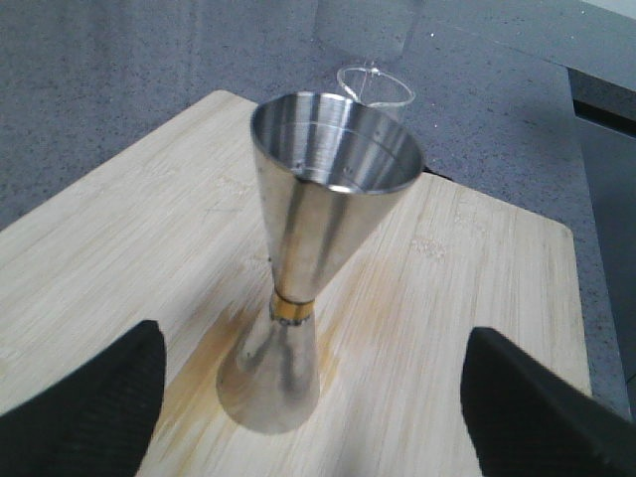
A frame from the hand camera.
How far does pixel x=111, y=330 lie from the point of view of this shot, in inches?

around 7.8 inches

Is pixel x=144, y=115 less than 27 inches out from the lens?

yes

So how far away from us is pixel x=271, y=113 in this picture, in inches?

around 5.2 inches

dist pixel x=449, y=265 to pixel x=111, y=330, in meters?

around 0.181 meters

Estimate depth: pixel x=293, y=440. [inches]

around 7.2 inches

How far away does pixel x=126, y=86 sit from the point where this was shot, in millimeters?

around 388 millimeters

